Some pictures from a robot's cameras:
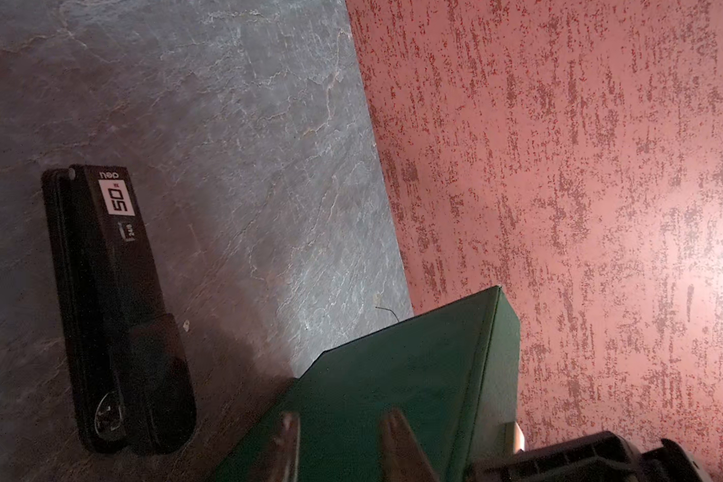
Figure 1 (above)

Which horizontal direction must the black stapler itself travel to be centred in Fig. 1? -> Right
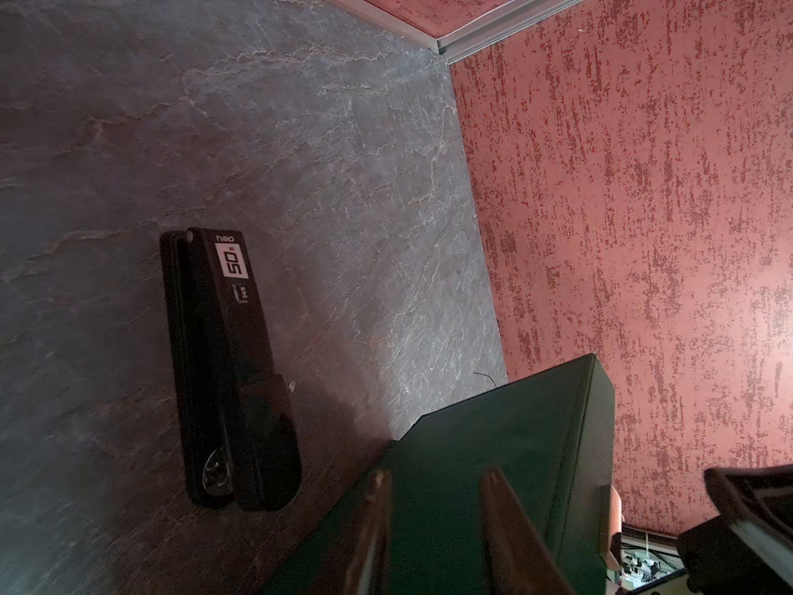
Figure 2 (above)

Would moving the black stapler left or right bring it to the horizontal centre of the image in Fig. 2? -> Right
